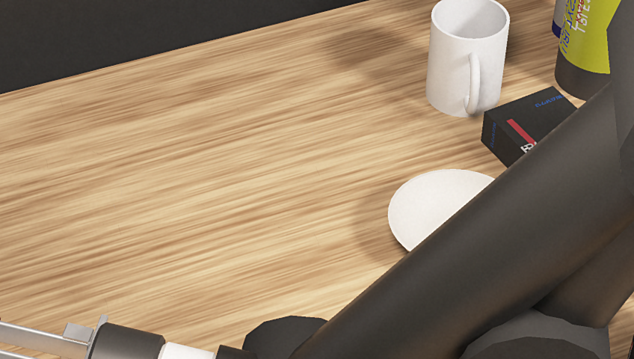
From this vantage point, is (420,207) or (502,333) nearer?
(502,333)

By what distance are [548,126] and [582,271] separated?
0.487 m

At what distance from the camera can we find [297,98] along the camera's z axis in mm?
1373

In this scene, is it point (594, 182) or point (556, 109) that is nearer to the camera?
point (594, 182)

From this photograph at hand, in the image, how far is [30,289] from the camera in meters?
1.173

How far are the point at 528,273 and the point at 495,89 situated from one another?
1.842 feet

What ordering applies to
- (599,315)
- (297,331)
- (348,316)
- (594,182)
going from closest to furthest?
(594,182) → (599,315) → (348,316) → (297,331)

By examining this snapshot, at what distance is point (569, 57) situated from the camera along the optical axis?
1.354 m

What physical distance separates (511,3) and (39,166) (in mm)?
578

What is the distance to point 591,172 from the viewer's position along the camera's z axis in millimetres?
759

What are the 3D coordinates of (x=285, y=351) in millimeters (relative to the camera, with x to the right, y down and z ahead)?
(-23, 128, 960)

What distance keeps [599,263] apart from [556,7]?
68.6 cm

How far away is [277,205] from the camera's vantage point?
125.4cm

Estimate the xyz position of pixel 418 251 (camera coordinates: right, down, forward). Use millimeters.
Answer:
(68, 48, 861)

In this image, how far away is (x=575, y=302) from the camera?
82.7cm

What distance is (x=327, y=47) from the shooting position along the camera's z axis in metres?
1.438

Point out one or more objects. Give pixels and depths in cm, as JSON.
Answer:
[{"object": "mug", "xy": [466, 61], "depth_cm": 130.1}]

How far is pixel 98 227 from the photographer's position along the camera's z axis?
4.038 feet
